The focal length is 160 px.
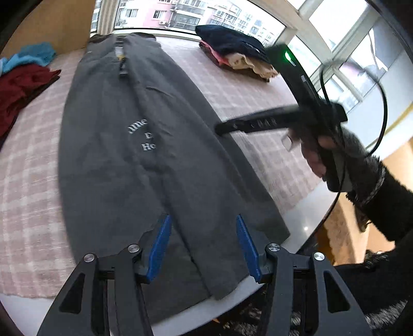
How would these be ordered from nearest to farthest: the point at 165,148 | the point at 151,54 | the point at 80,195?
the point at 80,195 < the point at 165,148 < the point at 151,54

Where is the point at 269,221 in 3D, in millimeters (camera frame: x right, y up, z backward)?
(80, -57, -178)

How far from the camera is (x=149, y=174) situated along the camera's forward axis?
0.152 m

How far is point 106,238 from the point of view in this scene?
11.1cm

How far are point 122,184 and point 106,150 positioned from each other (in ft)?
0.146

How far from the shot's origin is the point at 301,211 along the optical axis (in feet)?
0.716

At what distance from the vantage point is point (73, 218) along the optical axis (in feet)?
0.343

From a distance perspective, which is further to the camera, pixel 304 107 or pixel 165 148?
pixel 165 148

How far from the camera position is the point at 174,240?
13.2cm

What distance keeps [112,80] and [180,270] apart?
0.912 feet

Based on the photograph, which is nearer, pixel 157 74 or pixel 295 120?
pixel 295 120

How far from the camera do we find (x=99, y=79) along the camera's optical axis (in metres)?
0.182

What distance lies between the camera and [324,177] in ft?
0.507

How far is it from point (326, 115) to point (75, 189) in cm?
25.2

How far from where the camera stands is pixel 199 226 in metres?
0.143

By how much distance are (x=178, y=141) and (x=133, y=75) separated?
14.5cm

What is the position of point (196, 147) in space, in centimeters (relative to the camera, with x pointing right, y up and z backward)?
(-1.0, 3.1, -18.0)

